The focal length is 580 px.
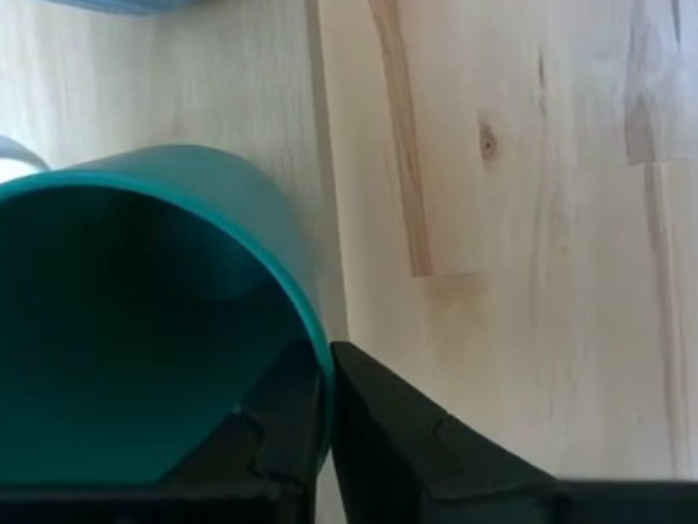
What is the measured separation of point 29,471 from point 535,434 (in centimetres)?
29.0

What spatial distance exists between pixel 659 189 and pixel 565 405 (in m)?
0.121

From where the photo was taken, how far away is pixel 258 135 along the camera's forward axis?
7.48 inches

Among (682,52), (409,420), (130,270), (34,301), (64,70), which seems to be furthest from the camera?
(682,52)

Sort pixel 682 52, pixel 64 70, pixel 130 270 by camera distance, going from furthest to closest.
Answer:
1. pixel 682 52
2. pixel 64 70
3. pixel 130 270

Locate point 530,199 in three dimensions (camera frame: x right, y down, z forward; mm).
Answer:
(91, -32, 310)

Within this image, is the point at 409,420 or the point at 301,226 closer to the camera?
the point at 409,420

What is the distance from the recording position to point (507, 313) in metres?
0.325

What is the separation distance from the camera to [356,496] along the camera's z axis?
0.270 ft

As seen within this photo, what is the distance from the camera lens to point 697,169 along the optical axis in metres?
0.285

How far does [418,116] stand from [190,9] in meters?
0.157

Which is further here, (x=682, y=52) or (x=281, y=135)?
(x=682, y=52)

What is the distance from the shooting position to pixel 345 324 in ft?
0.665

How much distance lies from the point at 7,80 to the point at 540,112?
0.245 m

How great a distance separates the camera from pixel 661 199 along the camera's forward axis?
0.292m

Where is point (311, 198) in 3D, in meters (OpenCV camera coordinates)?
(-0.013, -0.021, 0.189)

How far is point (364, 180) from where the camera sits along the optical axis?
333 mm

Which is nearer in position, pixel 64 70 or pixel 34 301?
pixel 34 301

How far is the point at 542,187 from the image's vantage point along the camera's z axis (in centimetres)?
30.7

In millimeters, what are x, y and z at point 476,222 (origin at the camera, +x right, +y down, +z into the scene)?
(67, -21, 320)

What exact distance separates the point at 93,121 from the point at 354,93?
0.158 m

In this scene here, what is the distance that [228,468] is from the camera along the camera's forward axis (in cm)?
5.9

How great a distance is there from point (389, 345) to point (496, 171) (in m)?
0.116
